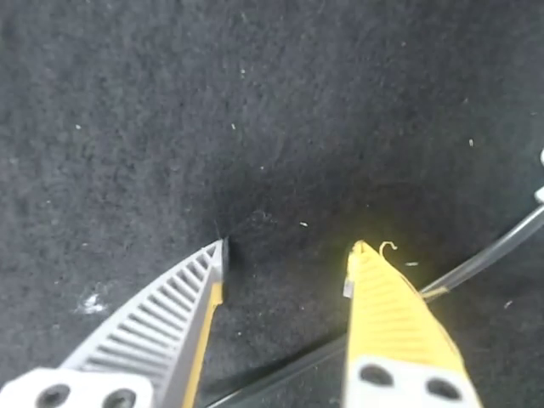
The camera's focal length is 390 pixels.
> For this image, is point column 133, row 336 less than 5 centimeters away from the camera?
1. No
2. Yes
1. No
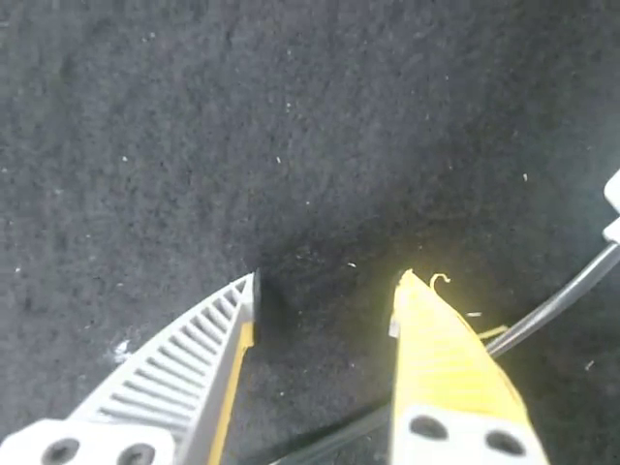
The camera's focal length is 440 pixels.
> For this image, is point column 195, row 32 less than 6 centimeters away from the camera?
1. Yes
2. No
2. No
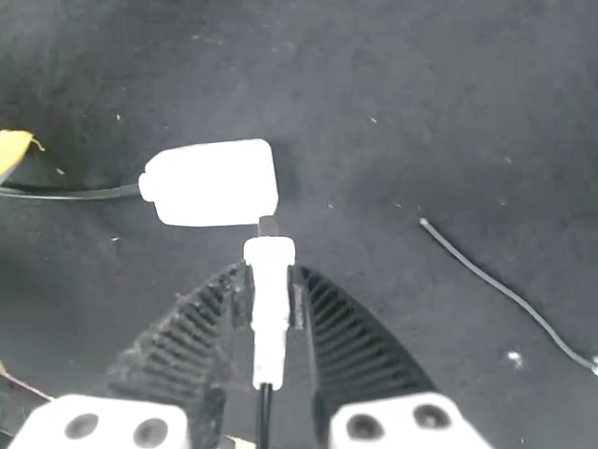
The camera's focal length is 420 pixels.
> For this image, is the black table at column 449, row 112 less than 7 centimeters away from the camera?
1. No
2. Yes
1. No
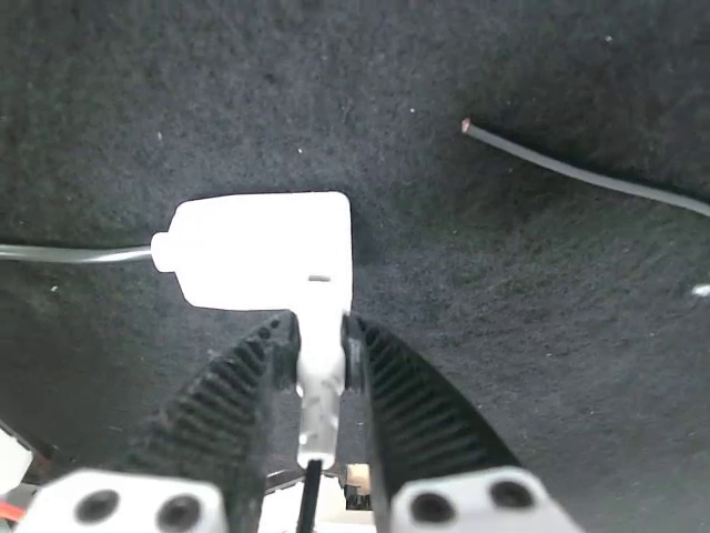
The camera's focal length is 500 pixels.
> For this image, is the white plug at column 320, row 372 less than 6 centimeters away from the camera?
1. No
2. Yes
1. No
